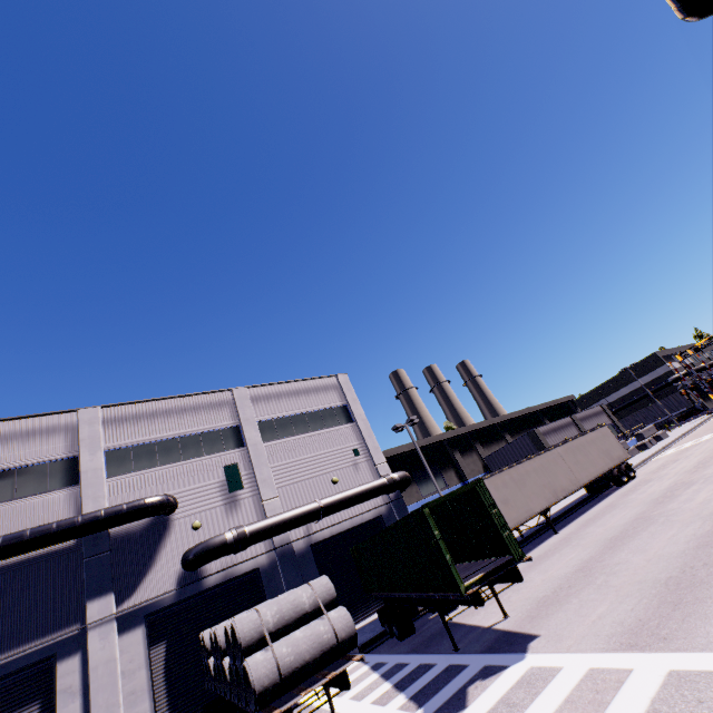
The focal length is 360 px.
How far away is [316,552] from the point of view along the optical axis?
20125mm

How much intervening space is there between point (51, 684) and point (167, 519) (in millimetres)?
6425

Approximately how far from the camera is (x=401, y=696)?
8.80 m

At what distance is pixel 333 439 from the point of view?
24.5 m

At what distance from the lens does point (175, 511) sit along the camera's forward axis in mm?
18172

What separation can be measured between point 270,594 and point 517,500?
13.6 m

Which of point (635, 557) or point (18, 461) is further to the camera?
point (18, 461)

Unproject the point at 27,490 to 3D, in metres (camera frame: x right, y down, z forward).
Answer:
(-15.11, 6.16, 16.36)

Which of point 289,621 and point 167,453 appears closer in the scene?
point 289,621

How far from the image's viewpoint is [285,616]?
26.1ft

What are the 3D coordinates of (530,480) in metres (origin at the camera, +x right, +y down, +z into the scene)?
(9.96, 7.10, 20.38)

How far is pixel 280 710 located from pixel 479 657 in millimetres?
5095

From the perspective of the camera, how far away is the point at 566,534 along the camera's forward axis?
1797 cm

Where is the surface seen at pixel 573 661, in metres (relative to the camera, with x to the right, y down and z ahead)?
(4.16, 5.86, 6.85)

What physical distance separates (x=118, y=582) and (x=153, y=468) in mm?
5129

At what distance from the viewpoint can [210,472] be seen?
19953mm

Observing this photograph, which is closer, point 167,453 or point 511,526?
point 511,526

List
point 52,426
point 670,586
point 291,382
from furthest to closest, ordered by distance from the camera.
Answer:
point 291,382, point 52,426, point 670,586

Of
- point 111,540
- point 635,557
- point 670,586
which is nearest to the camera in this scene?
point 670,586

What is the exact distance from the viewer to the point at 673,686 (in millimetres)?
5074

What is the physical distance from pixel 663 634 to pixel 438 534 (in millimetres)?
4321

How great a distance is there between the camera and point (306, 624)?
26.7ft

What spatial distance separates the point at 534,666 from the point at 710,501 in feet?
33.0
